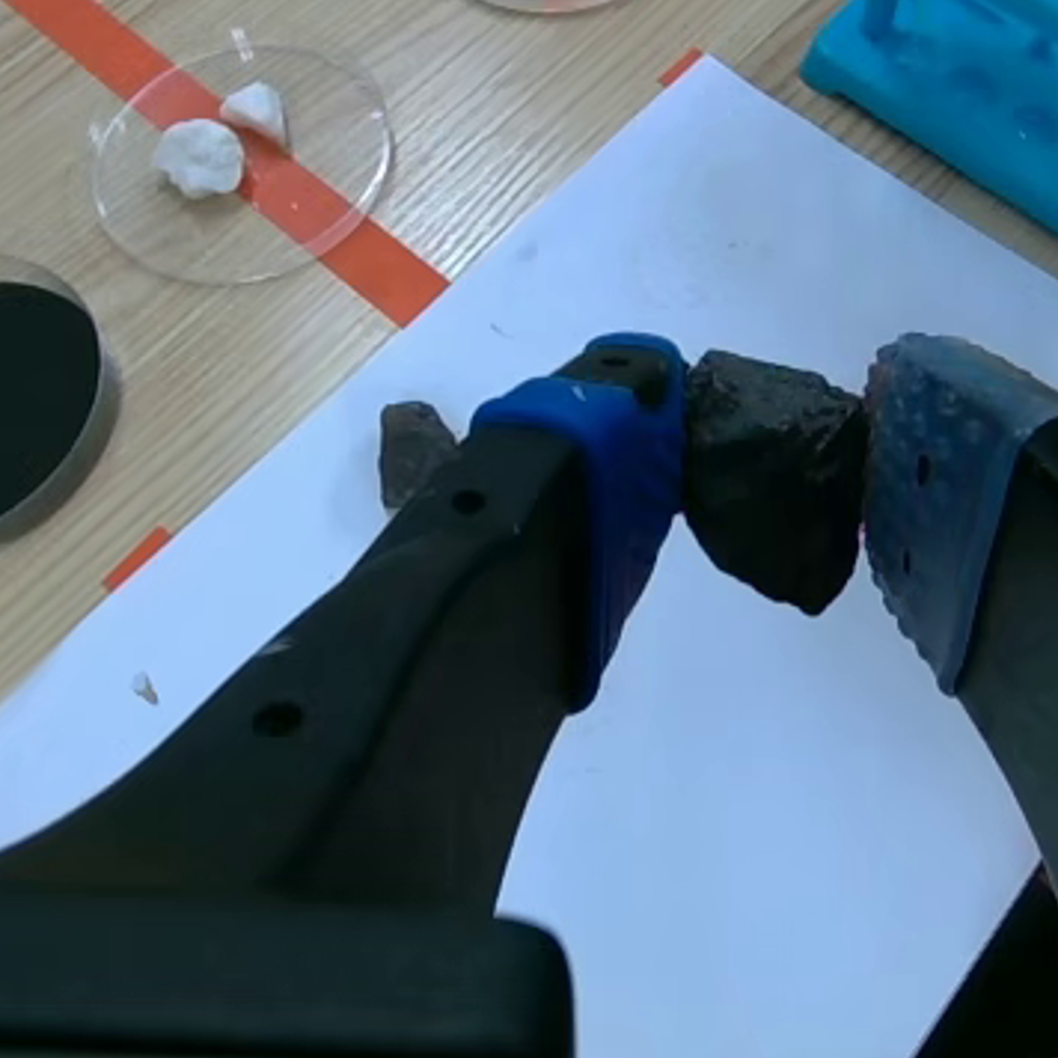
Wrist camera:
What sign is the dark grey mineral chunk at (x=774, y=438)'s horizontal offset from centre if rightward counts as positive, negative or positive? positive
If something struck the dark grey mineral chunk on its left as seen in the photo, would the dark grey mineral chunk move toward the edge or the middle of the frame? the edge
